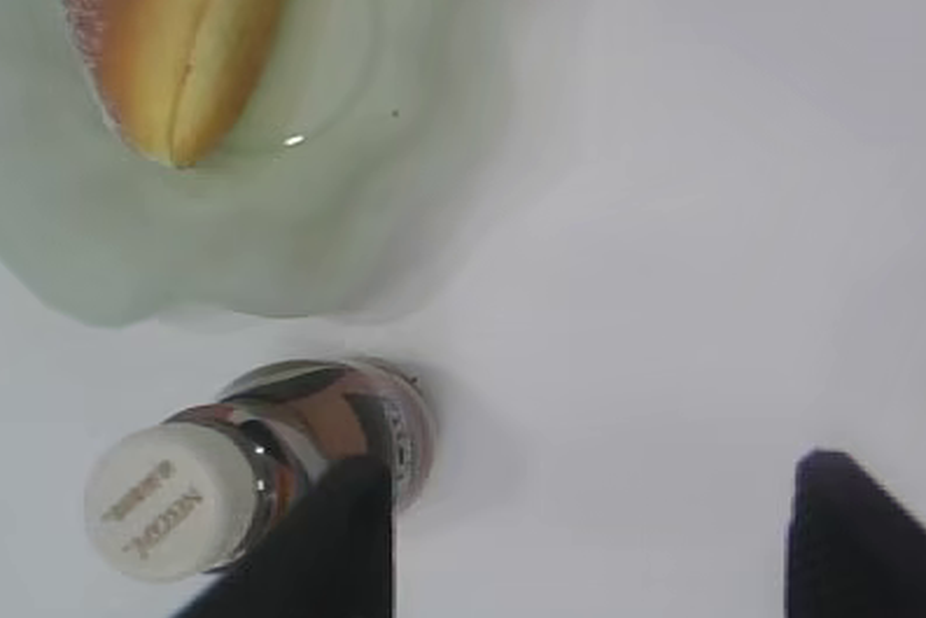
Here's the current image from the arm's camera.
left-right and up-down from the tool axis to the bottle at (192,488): Left 8.0 cm, then down 6.0 cm.
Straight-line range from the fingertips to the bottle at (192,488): 14.1 cm.
